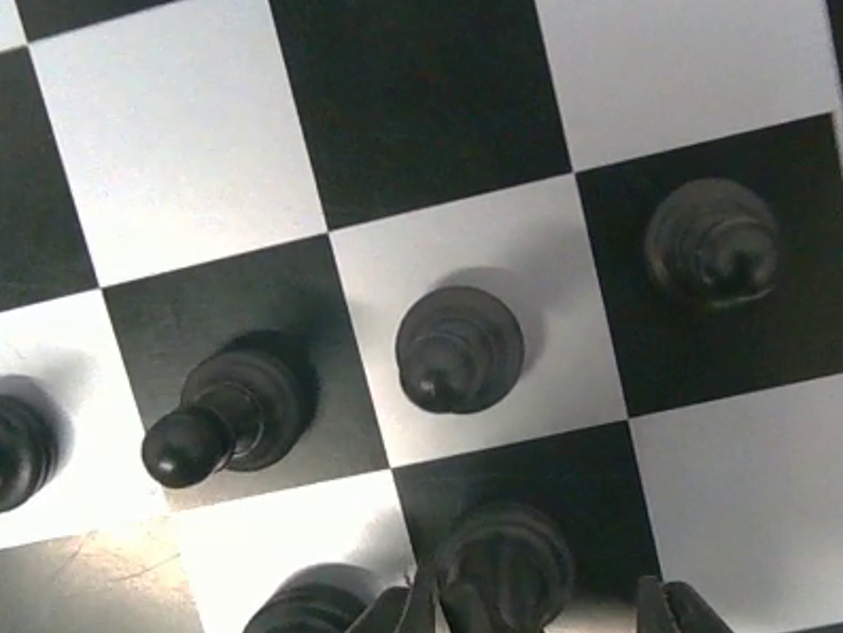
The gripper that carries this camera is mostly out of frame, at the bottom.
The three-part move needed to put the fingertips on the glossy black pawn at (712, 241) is 0.017m right, 0.045m up and 0.006m forward.
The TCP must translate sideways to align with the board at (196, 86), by 0.042m left.
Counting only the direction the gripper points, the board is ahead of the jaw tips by 0.033m.
